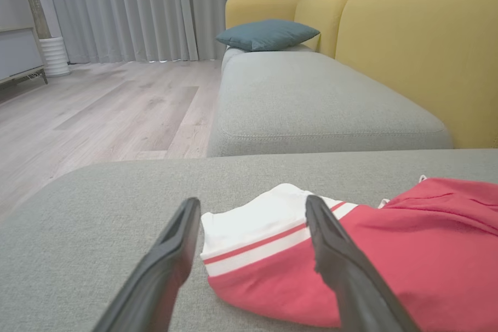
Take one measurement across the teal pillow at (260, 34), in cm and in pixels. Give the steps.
Real span: about 63.3 cm
Edge pixels: (217, 36), (318, 33)
Apparent span = sqrt((318 - 217)^2 + (36 - 33)^2) = 101 px
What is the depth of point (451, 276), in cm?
15.7
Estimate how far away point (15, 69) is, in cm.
209.3
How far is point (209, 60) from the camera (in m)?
3.397
